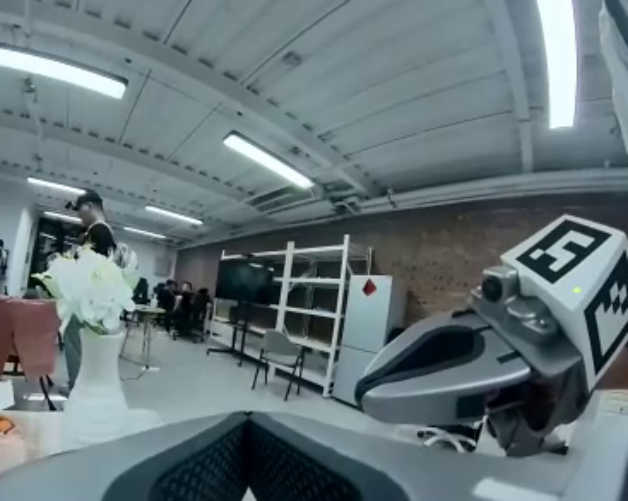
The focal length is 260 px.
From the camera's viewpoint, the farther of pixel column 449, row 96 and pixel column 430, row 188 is pixel column 430, row 188.
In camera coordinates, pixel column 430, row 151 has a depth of 9.9ft.
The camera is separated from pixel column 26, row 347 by 3.0ft.
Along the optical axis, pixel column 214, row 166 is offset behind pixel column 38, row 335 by 9.0ft.
